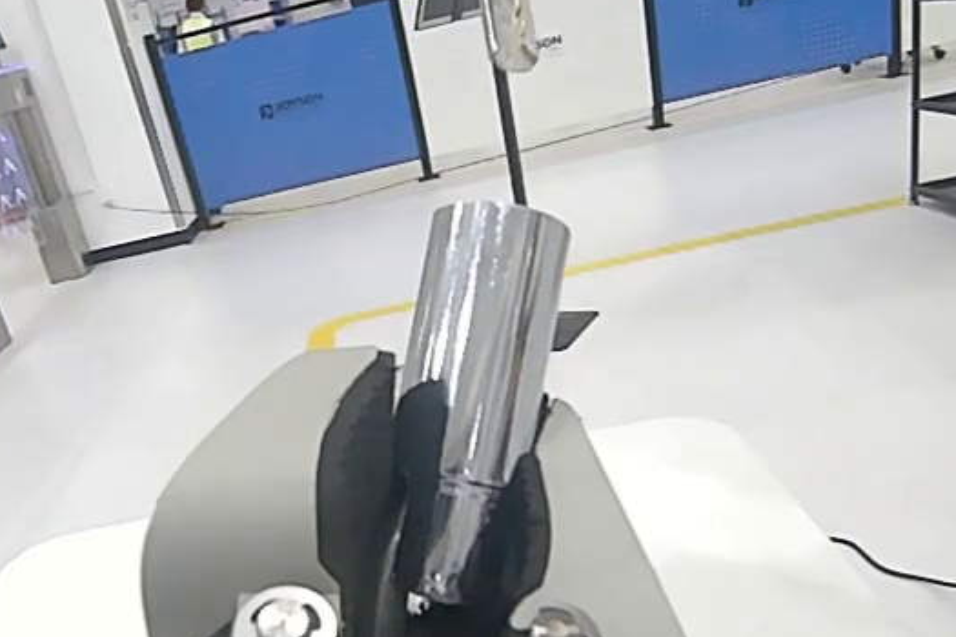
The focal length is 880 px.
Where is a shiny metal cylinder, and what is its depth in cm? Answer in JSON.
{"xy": [496, 262], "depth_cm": 11.2}
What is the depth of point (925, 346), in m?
2.029
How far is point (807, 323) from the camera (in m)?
2.292
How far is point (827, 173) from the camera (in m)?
3.405
